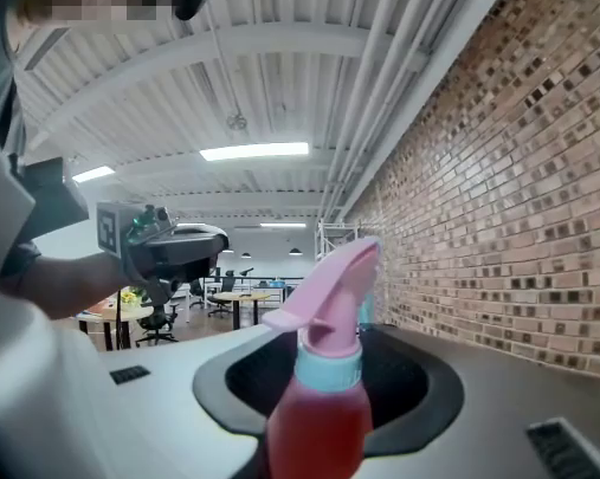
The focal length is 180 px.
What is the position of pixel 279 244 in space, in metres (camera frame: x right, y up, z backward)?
(-0.552, -0.129, -4.884)

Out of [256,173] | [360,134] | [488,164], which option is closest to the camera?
[488,164]

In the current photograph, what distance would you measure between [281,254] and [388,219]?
3.472m

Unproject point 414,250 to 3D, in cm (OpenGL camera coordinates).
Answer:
(96.0, -9.8, -130.7)

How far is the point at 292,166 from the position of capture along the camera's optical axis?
8.686 feet

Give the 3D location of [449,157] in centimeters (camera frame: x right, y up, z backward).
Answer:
(94.8, 53.1, -84.1)

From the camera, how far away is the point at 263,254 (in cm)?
486.0

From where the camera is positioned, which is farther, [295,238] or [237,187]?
[295,238]

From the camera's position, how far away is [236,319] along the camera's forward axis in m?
2.921

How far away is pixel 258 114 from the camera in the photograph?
1977 mm

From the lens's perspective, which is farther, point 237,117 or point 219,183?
point 219,183

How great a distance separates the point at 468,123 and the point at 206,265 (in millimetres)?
1350

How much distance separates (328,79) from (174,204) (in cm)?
459.3

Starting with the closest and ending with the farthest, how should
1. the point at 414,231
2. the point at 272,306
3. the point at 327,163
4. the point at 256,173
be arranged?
the point at 414,231 < the point at 327,163 < the point at 256,173 < the point at 272,306

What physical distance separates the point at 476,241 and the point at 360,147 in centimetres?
167.9

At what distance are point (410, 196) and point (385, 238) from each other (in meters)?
0.652

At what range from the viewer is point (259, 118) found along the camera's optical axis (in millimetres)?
2064

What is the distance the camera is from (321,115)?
1.958 meters

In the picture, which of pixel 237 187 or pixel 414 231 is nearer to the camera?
pixel 414 231

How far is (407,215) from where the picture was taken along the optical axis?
1411 millimetres

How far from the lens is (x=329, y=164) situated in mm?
2598

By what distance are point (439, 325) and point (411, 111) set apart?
1783 mm

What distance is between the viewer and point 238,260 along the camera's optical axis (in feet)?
15.878
